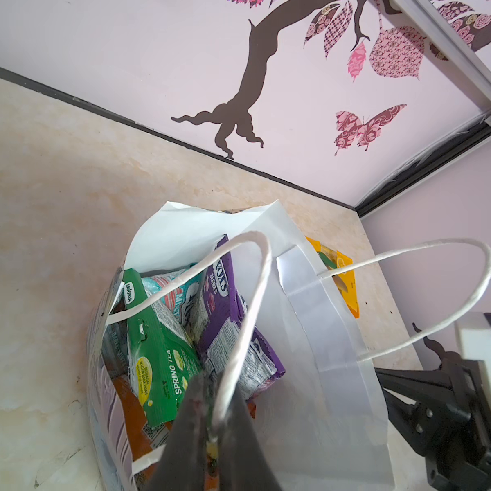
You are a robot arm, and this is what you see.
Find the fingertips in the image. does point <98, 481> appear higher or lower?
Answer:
In the image, point <98, 481> appears lower than the fingertips.
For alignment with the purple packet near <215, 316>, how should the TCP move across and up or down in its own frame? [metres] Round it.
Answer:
It's 0.01 m right and 0.11 m down.
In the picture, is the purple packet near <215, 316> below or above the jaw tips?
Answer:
In the picture, the purple packet near <215, 316> is above the jaw tips.
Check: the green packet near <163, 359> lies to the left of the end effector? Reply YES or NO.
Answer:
YES
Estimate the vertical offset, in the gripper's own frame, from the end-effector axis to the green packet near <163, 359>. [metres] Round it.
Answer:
The gripper should go 0.09 m down.
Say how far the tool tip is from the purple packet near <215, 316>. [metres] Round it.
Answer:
Around 0.20 m to the purple packet near <215, 316>.
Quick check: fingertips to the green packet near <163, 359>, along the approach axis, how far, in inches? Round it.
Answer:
Approx. 3 in.
